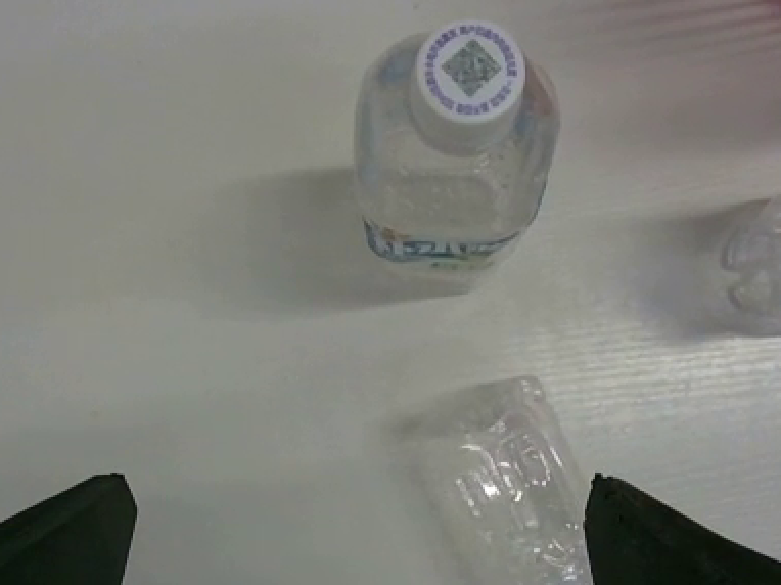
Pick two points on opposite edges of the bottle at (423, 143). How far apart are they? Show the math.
True span ≈ 6.1 cm
Opposite edges: (356, 129), (546, 170)
Span in the image = √((546 - 356)² + (170 - 129)²) = 194 px
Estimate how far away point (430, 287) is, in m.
0.398
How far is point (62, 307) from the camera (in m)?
0.403
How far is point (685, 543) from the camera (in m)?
0.106
